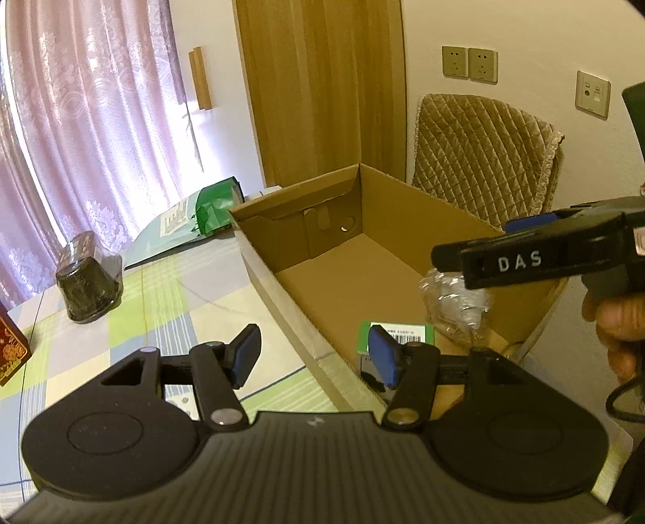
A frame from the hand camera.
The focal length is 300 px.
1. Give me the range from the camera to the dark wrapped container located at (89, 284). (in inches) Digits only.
15.5
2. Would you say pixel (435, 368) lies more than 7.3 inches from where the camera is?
No
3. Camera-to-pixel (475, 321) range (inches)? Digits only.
11.3
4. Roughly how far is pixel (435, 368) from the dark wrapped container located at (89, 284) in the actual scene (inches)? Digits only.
20.3
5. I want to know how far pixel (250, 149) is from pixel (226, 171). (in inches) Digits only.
13.6
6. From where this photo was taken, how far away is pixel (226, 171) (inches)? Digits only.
39.4
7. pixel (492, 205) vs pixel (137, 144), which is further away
pixel (137, 144)
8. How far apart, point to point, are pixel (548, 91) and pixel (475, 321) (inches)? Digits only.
22.7
